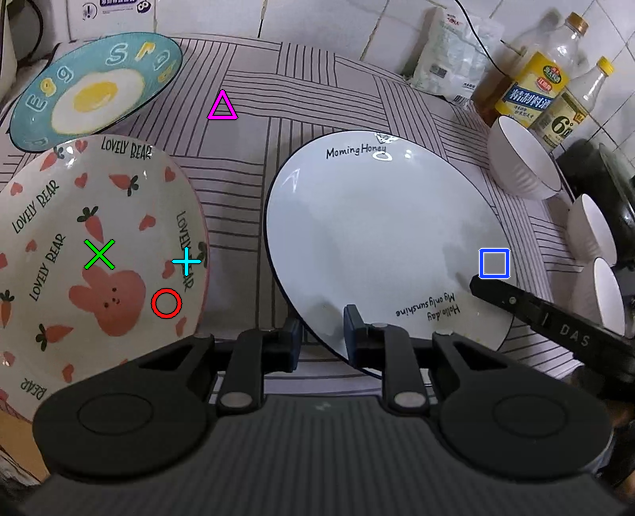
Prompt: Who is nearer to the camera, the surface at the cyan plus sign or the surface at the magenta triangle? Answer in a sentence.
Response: The surface at the cyan plus sign is nearer the lens.

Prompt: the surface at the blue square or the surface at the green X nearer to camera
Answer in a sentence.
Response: The surface at the green X is nearer the lens.

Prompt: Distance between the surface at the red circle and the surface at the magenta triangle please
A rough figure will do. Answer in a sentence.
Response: I'd say 194 millimetres.

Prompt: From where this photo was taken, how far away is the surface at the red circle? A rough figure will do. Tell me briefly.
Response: About 152 millimetres.

